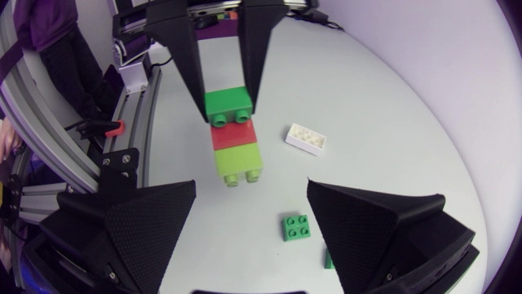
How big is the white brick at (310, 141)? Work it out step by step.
True size: about 6.6 cm
Endpoints: (288, 131), (323, 147)
Size in the image = sqrt((323 - 288)^2 + (147 - 131)^2) = 38 px
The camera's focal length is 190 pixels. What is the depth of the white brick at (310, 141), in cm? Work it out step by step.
Distance from the camera = focal length * true size / size in the image = 190 * 6.6 / 38 = 33.0 cm
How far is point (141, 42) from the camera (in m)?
0.292
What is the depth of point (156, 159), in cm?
28.1
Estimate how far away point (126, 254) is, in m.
0.042
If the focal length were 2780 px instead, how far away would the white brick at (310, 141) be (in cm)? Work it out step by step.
Distance from the camera = focal length * true size / size in the image = 2780 * 6.6 / 38 = 482.8 cm
